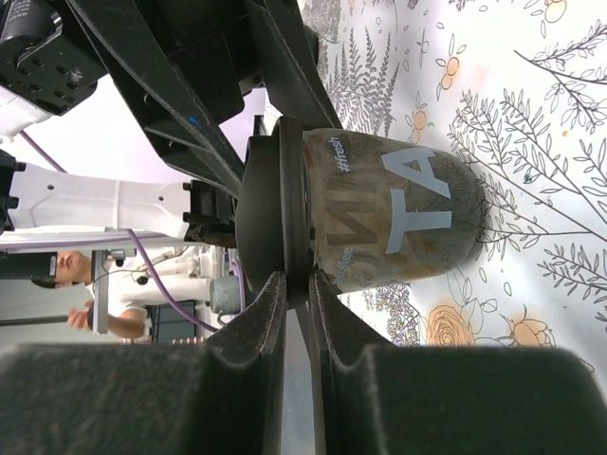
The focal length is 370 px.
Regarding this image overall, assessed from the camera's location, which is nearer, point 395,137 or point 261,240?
point 261,240

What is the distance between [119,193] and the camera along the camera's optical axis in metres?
0.455

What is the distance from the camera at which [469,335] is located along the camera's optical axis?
187 mm

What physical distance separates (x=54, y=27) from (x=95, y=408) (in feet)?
0.920

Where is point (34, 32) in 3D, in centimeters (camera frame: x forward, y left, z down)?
(22.9, 16.7, -12.3)

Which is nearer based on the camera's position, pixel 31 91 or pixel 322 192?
pixel 322 192

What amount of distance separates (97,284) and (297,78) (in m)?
1.003

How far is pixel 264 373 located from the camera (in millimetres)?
66

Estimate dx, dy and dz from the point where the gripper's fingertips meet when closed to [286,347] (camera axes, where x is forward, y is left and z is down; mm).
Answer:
(441, 25, 164)

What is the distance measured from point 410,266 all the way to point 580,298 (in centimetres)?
6.2

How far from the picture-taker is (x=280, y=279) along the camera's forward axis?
132mm

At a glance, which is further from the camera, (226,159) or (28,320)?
(28,320)

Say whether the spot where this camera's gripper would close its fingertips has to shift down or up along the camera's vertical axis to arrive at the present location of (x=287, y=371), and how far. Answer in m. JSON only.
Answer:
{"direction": "down", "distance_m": 0.201}

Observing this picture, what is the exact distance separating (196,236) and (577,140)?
44.7 cm

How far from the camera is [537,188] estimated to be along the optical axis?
0.485 ft

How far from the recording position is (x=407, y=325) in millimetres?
244

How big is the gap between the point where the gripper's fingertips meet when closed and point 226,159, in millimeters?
65

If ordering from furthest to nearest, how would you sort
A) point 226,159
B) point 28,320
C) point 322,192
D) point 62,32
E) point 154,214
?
point 28,320 → point 154,214 → point 62,32 → point 226,159 → point 322,192

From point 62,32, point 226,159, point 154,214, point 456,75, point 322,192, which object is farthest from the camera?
point 154,214

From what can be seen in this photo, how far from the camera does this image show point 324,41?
0.382 metres

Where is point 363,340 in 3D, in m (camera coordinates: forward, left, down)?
(0.080, -0.013, 0.023)

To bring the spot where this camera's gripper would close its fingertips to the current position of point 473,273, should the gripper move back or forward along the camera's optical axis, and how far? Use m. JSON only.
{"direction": "forward", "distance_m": 0.035}

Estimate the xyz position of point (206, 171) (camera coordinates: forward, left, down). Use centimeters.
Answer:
(20.1, 5.3, -3.3)

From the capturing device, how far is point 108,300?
105.8 cm

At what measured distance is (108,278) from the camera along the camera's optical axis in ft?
3.392

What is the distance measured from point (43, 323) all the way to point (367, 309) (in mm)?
3570

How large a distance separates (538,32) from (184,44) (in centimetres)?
16.0
